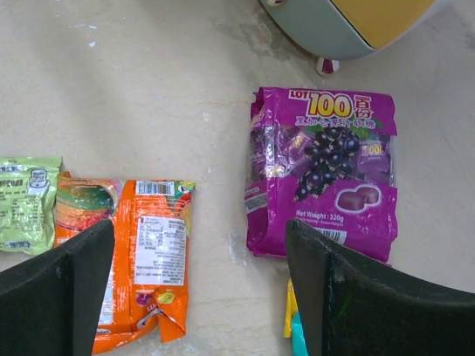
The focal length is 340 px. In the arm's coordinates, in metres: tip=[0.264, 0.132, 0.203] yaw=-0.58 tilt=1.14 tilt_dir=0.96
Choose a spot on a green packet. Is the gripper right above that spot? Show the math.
Green packet: at (8, 191)
Where the gripper would land: (187, 252)
Offset right in the picture ≈ -0.172 m
Offset up in the picture ≈ 0.056 m
Picture right, in the arm's axes = (cos(yaw), sin(yaw)) = (cos(-0.58), sin(-0.58)) = (0.836, -0.548)
Picture up, in the arm's axes = (-sin(yaw), cos(yaw)) = (0.548, 0.836)
Move = offset right × picture right + offset up × picture up = -0.172 × (0.836, -0.548) + 0.056 × (0.548, 0.836) = (-0.113, 0.141) m
Target = tip + move = (0.264, 0.132) + (-0.113, 0.141) = (0.151, 0.273) m
Length of the move = √((-0.113)² + 0.141²) = 0.181 m
Lined up (within 0.02 m)? 0.181 ≥ 0.02, so no
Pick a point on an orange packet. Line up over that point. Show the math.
Orange packet: at (146, 296)
Where the gripper would land: (187, 252)
Offset right in the picture ≈ -0.036 m
Offset up in the picture ≈ -0.039 m
Picture right, in the arm's axes = (cos(yaw), sin(yaw)) = (cos(-0.58), sin(-0.58)) = (0.836, -0.548)
Picture up, in the arm's axes = (-sin(yaw), cos(yaw)) = (0.548, 0.836)
Move = offset right × picture right + offset up × picture up = -0.036 × (0.836, -0.548) + (-0.039) × (0.548, 0.836) = (-0.051, -0.013) m
Target = tip + move = (0.264, 0.132) + (-0.051, -0.013) = (0.213, 0.119) m
Length of the move = √((-0.051)² + (-0.013)²) = 0.053 m
Lined up already (within 0.02 m)? 0.053 ≥ 0.02, so no
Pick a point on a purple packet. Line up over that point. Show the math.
Purple packet: at (322, 146)
Where the gripper would land: (187, 252)
Offset right in the picture ≈ 0.117 m
Offset up in the picture ≈ 0.088 m
Picture right, in the arm's axes = (cos(yaw), sin(yaw)) = (cos(-0.58), sin(-0.58)) = (0.836, -0.548)
Picture up, in the arm's axes = (-sin(yaw), cos(yaw)) = (0.548, 0.836)
Move = offset right × picture right + offset up × picture up = 0.117 × (0.836, -0.548) + 0.088 × (0.548, 0.836) = (0.146, 0.009) m
Target = tip + move = (0.264, 0.132) + (0.146, 0.009) = (0.410, 0.141) m
Length of the move = √(0.146² + 0.009²) = 0.146 m
Lined up already (within 0.02 m)? 0.146 ≥ 0.02, so no
